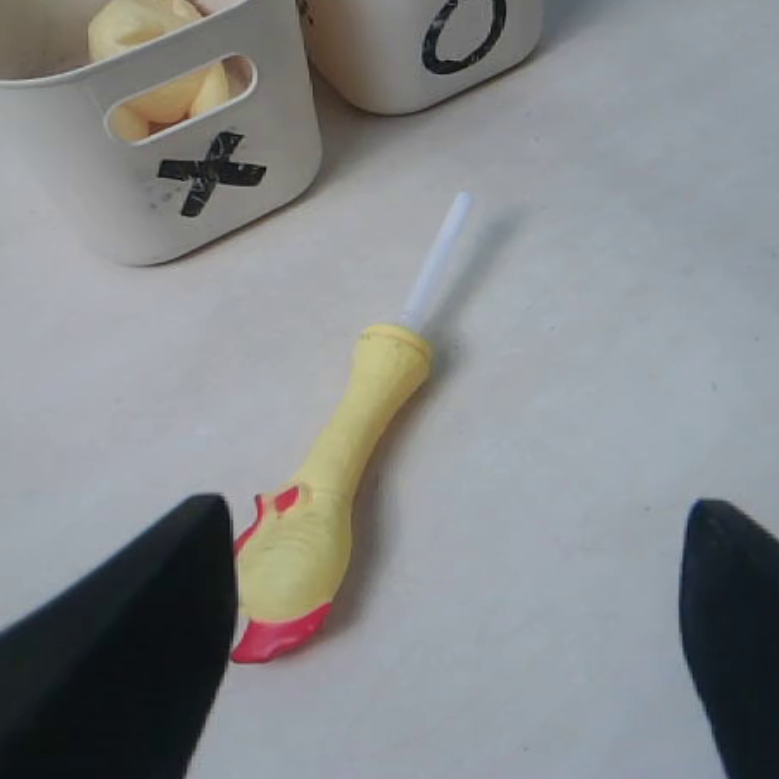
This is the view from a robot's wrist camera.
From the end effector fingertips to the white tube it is 392 mm.
